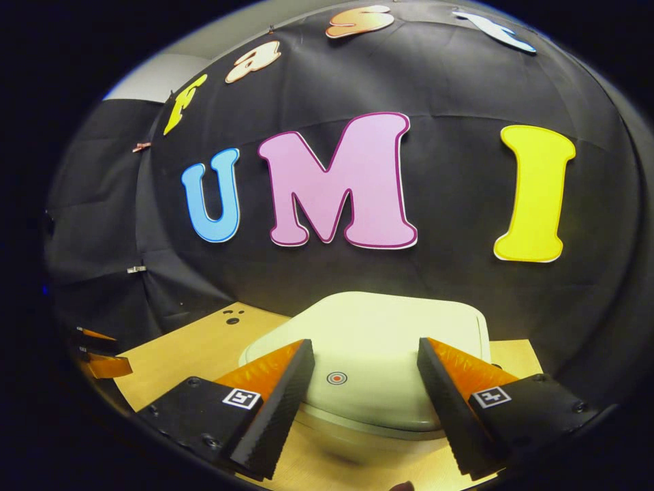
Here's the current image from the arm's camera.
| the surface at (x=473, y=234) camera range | 33.3 centimetres |
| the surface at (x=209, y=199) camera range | 61.4 centimetres |
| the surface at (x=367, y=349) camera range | 16.2 centimetres |
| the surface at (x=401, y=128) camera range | 32.2 centimetres |
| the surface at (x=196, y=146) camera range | 56.8 centimetres |
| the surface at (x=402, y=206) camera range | 37.3 centimetres |
